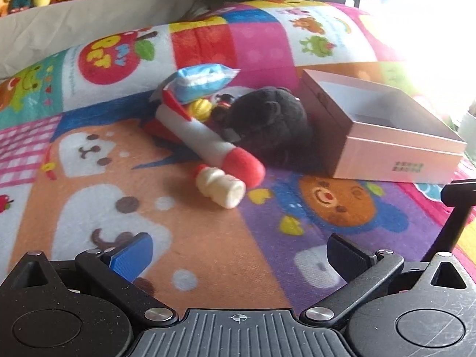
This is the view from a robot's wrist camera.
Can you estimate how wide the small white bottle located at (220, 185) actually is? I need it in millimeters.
25 mm.

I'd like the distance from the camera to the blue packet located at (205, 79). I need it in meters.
0.315 m.

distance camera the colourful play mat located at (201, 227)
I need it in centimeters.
21.4 cm.

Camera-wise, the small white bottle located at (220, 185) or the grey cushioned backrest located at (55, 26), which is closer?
The small white bottle.

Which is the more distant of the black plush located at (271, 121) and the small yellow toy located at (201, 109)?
The small yellow toy.

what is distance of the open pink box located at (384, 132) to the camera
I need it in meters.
0.257 m.

